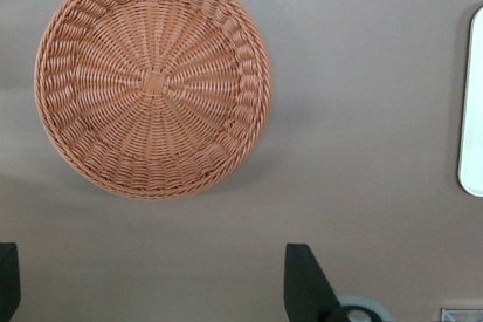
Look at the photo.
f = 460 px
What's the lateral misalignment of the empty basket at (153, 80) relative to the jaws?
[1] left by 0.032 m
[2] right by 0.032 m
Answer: 1
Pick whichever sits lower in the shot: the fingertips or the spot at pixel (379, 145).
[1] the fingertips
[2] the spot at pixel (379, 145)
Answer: 1
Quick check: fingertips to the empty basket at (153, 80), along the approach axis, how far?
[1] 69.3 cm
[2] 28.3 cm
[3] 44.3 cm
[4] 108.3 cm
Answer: 3
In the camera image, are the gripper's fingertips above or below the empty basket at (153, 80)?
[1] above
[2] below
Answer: 2
